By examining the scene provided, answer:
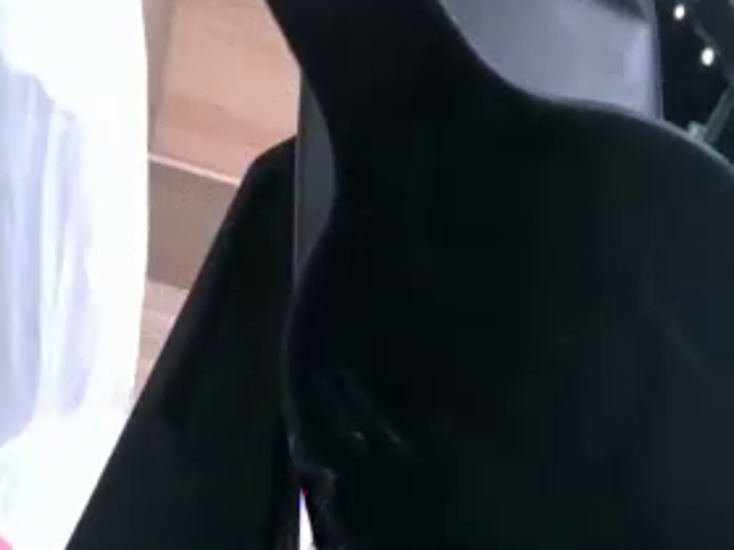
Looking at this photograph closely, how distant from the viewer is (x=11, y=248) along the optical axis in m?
0.414

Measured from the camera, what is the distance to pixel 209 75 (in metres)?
0.830

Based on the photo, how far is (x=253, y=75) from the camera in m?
0.826

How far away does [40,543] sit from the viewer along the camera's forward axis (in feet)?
1.548

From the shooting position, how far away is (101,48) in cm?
40.1

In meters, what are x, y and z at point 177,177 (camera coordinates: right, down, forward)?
(-0.191, -0.099, 0.868)

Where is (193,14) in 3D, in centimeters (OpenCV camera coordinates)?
(-16.4, -24.7, 80.2)

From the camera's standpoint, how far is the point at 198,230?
890mm

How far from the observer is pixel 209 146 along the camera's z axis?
34.18 inches

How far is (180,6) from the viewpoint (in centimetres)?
80.1

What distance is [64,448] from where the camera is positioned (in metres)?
0.519
